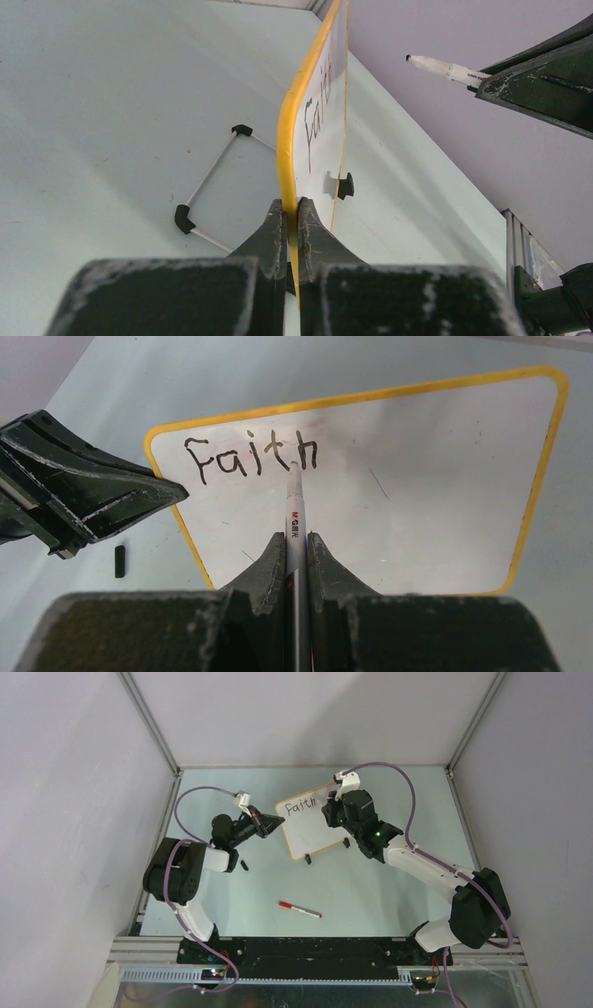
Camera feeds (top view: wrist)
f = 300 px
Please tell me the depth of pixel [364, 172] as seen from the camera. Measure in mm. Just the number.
478
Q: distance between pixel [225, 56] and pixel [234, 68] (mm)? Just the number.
26
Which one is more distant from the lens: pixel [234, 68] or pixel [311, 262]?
pixel [234, 68]
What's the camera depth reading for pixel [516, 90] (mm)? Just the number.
191
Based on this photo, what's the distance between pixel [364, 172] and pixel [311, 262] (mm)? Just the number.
416
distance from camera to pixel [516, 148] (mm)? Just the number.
687
